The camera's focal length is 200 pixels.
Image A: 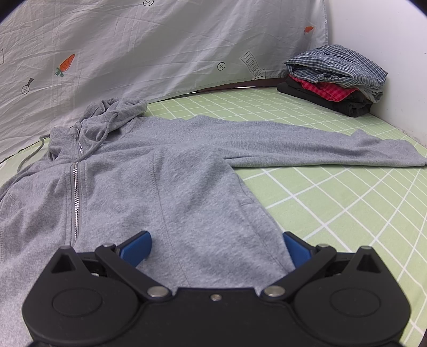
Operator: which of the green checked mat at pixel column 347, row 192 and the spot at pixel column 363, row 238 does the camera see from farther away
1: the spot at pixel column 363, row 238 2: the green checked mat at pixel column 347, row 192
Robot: 2
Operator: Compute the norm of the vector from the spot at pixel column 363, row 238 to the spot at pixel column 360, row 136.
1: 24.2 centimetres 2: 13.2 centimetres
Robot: 1
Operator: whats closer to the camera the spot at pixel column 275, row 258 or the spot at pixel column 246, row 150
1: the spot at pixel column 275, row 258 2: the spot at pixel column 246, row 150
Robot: 1
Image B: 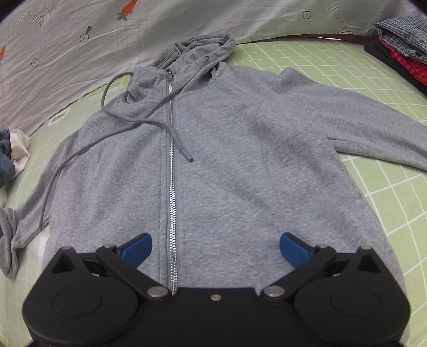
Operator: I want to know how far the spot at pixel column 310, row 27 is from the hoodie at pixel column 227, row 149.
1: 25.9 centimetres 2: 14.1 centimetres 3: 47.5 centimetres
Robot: 3
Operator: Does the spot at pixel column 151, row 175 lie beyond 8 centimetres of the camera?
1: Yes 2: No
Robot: 1
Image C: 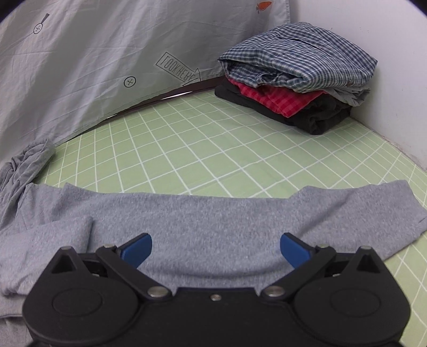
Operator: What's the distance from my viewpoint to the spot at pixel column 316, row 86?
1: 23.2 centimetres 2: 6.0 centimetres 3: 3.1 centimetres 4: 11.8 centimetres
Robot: 1
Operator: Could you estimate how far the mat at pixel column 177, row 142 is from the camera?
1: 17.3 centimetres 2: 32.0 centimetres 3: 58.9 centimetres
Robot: 2
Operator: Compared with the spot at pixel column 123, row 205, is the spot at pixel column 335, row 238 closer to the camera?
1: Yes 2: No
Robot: 1
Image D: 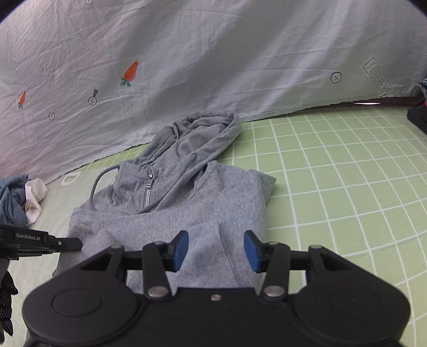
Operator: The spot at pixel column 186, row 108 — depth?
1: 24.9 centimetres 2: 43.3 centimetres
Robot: 2
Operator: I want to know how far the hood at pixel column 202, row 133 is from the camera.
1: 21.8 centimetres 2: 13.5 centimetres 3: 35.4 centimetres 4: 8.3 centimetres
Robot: 3
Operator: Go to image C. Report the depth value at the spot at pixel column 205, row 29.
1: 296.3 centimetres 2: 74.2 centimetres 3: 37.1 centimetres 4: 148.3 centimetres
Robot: 3
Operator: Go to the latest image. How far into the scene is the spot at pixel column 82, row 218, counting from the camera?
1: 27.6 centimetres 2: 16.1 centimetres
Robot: 1
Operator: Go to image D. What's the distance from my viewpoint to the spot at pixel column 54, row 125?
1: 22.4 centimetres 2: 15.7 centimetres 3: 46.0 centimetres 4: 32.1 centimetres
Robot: 3
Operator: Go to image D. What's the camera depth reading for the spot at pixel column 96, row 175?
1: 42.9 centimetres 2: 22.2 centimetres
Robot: 1
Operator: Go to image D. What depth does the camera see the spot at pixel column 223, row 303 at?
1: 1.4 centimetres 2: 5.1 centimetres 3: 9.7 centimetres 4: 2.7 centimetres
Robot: 2
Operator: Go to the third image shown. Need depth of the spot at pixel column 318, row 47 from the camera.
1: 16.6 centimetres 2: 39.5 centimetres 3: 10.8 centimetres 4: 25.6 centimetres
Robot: 4
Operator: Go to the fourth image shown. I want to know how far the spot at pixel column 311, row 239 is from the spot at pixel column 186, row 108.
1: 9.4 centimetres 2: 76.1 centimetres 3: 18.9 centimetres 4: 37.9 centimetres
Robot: 4
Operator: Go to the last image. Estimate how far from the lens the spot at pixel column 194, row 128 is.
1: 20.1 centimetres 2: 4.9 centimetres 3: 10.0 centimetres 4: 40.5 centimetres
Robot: 4
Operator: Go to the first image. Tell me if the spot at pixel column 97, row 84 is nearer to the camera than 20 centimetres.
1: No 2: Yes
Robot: 1
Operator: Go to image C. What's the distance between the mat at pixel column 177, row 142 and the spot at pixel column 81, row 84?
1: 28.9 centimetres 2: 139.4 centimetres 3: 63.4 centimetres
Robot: 1
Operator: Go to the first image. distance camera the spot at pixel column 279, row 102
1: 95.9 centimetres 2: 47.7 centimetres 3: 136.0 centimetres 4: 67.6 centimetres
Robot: 2
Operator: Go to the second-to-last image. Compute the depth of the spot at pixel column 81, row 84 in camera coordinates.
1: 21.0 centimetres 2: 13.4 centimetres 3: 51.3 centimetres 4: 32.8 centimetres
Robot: 4
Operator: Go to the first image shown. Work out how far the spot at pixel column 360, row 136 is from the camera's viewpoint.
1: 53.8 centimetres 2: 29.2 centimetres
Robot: 2
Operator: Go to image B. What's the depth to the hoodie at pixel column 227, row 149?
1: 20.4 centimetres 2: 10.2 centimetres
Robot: 1
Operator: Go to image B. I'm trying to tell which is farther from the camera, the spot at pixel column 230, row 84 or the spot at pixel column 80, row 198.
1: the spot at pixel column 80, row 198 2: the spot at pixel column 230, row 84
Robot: 2
